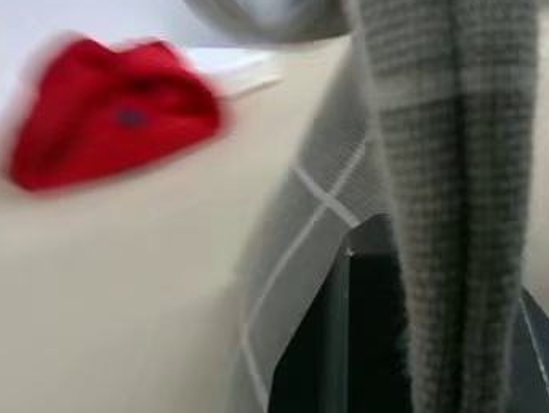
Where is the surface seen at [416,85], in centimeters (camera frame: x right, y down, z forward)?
(1.3, -1.1, 5.5)

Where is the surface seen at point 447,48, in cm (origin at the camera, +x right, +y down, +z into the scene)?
(1.5, -1.4, 5.4)

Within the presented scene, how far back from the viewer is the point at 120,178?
1.638ft

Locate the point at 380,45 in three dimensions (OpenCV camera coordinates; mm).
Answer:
(10, -15, 57)

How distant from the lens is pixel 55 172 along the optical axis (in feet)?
1.59

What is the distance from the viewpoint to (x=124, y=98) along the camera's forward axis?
0.49m

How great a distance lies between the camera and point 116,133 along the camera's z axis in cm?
48.6

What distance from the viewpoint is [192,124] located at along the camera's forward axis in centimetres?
50.0

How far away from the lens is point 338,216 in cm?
12.0

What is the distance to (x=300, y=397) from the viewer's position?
0.205ft

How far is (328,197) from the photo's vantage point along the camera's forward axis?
12.4cm

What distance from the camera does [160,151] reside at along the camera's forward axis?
1.612ft
